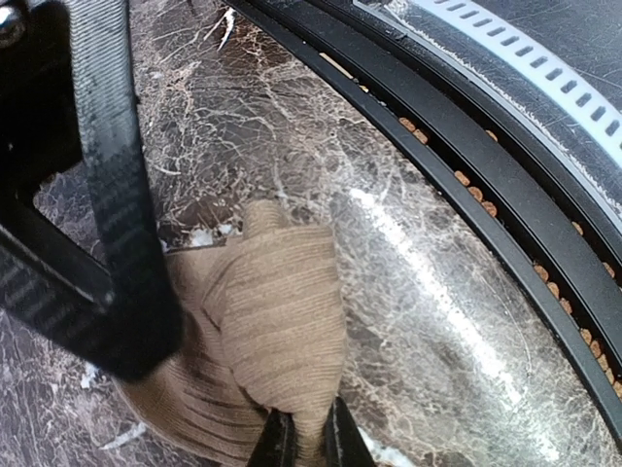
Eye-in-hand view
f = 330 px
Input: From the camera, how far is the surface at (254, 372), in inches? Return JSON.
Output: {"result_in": 3.3}
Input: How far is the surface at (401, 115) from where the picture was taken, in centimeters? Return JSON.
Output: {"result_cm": 14.9}
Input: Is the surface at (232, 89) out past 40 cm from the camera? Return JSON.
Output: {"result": false}
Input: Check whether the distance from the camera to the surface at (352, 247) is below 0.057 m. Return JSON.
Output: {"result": false}
